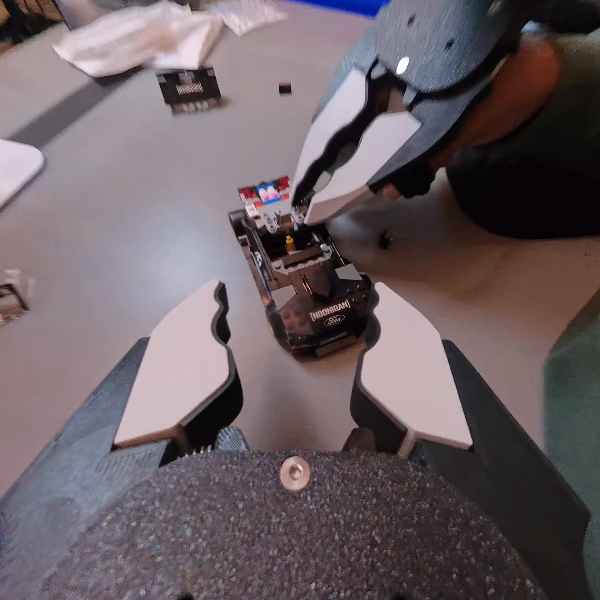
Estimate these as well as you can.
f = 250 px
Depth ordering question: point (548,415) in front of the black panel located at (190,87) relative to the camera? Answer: yes
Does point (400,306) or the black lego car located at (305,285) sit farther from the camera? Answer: The black lego car located at (305,285) lies farther out.
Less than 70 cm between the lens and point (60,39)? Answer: yes
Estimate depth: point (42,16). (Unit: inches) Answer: Looks like 58.8 in.
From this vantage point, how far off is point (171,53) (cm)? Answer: Looks like 34.6 cm.
